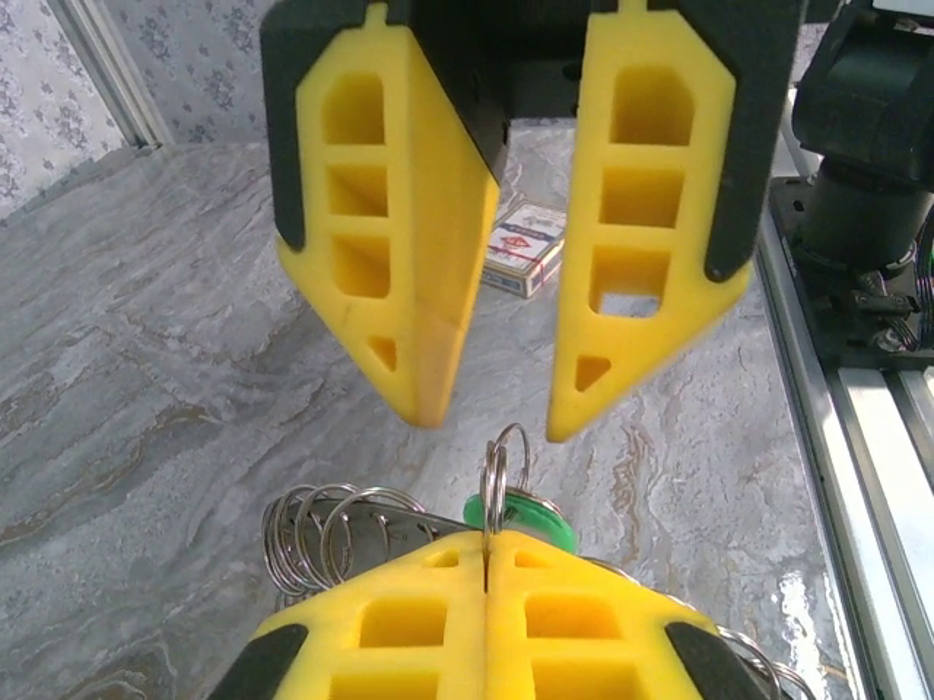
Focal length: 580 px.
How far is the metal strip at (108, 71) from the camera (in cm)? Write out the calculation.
Physical size ≈ 5.4 cm
Edge pixels: (93, 81), (131, 59)
Apparent size = √((131 − 93)² + (81 − 59)²) = 44 px
Depth = focal length × physical size ÷ apparent size = 580 × 5.4 ÷ 44 = 71.2 cm
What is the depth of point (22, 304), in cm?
47.2
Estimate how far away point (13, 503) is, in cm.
32.2
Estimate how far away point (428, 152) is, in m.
0.092
